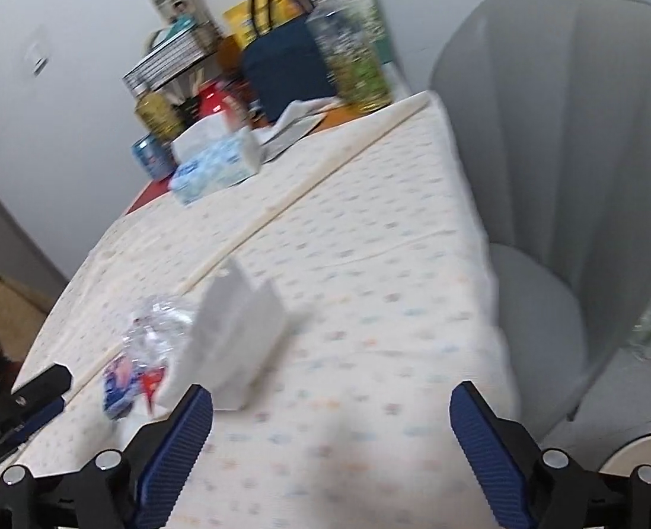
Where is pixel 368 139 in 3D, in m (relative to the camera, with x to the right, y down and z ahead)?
(0.056, -0.165, 0.456)

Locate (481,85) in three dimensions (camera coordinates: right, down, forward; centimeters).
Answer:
(25.5, -29.9, 51.1)

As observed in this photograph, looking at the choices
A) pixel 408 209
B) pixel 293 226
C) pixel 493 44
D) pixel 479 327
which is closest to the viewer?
pixel 479 327

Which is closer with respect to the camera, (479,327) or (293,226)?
(479,327)

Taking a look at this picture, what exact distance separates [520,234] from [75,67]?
1.402m

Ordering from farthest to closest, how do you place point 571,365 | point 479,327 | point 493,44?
point 493,44 → point 571,365 → point 479,327

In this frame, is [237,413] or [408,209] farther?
[408,209]

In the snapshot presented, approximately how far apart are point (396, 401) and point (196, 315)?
126 millimetres

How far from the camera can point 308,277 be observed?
317 mm

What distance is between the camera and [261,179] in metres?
0.467

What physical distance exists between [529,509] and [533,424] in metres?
0.444

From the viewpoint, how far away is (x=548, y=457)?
65 mm

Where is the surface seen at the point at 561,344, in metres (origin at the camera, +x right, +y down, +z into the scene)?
(0.355, 0.115, 0.455)

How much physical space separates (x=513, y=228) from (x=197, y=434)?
65.7 cm

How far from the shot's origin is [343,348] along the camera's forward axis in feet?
0.810

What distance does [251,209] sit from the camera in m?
0.436

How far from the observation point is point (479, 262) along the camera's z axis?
0.889ft

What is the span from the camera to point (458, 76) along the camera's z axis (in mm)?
527

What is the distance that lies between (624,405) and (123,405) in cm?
105.2

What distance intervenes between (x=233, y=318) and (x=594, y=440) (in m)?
0.923

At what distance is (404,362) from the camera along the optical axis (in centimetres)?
22.1

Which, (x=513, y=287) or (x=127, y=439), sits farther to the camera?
(x=513, y=287)

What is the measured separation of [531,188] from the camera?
0.532m
